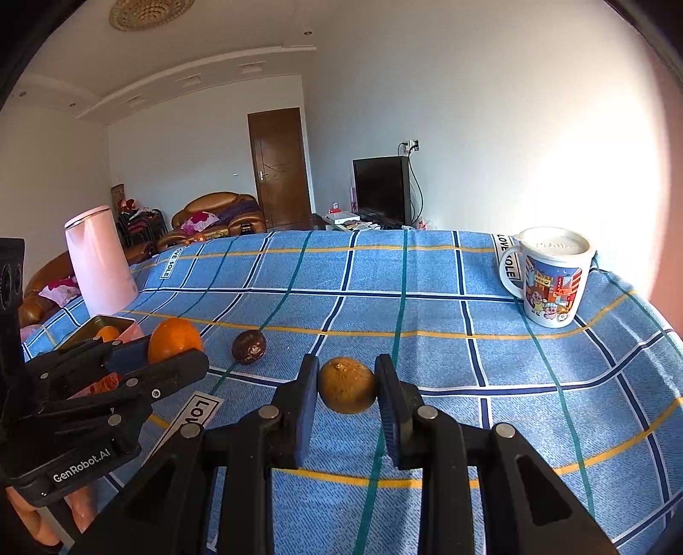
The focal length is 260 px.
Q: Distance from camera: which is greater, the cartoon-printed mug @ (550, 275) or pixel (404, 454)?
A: The cartoon-printed mug @ (550, 275)
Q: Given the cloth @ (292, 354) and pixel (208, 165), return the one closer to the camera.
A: The cloth @ (292, 354)
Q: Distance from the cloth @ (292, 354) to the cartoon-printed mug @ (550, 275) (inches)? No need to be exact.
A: 11 in
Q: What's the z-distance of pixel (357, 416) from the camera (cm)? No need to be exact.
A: 18 cm
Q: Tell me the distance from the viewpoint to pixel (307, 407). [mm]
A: 84 mm
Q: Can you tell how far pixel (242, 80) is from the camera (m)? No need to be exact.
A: 2.98 m
